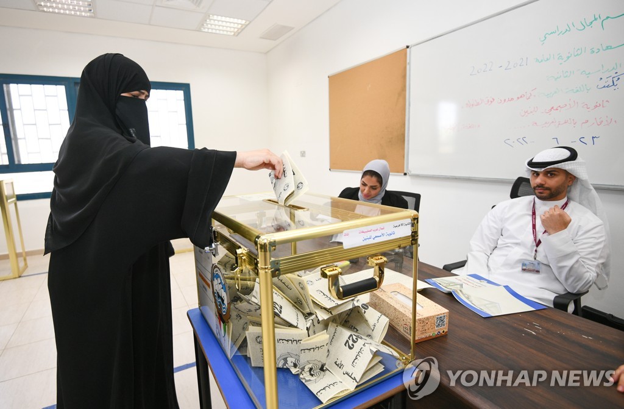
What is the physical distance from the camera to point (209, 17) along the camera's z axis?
3.84 metres

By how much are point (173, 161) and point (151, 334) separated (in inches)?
27.1

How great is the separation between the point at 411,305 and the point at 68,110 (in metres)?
5.27

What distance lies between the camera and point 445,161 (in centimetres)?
264

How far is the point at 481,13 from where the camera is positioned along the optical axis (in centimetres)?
229

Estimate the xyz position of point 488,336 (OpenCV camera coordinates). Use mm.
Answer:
(521, 391, 944)

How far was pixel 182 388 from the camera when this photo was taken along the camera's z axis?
183 cm

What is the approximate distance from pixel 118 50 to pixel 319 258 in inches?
201

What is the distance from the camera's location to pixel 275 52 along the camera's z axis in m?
5.13

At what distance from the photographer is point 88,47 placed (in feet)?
14.0

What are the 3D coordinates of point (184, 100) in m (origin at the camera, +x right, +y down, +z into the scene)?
(-1.99, -1.62, 4.97)

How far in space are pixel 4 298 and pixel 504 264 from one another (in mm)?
4210

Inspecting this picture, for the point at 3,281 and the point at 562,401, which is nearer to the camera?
the point at 562,401

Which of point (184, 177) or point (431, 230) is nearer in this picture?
point (184, 177)

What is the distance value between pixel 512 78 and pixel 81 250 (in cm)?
255

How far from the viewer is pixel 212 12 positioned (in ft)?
12.1

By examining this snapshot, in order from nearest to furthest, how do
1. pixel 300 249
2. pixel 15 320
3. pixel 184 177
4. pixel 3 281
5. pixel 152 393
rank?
pixel 300 249, pixel 184 177, pixel 152 393, pixel 15 320, pixel 3 281

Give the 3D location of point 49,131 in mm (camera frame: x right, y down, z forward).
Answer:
(-3586, -991, 4367)

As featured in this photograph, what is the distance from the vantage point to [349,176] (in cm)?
381

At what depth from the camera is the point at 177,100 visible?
4.97m

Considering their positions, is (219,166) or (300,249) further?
(219,166)

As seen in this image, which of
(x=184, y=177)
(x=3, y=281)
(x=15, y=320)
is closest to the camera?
(x=184, y=177)

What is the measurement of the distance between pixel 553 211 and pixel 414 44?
1.88 metres
